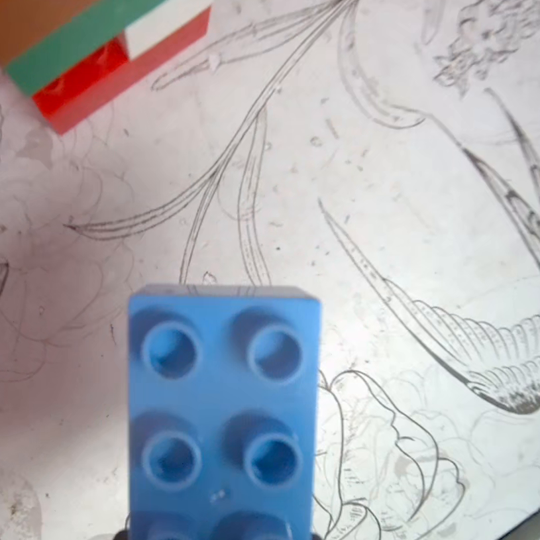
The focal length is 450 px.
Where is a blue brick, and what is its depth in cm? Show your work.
Location: (225, 345)
Edges: (129, 482), (312, 485)
Size in pixels = sqrt((312 - 129)^2 + (485 - 482)^2) = 183 px
True size: about 3.1 cm
Depth = focal length * true size / size in pixels = 450 * 3.1 / 183 = 7.6 cm
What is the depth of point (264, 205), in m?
0.172
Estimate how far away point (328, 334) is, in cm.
18.0
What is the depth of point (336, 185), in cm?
17.4
